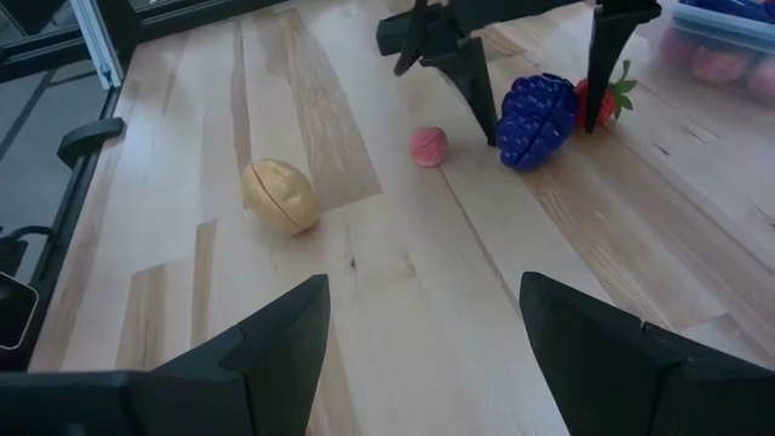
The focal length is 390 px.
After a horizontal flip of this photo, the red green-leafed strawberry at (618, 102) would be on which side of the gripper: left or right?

left

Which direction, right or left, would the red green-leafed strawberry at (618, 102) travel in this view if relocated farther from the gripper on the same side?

right

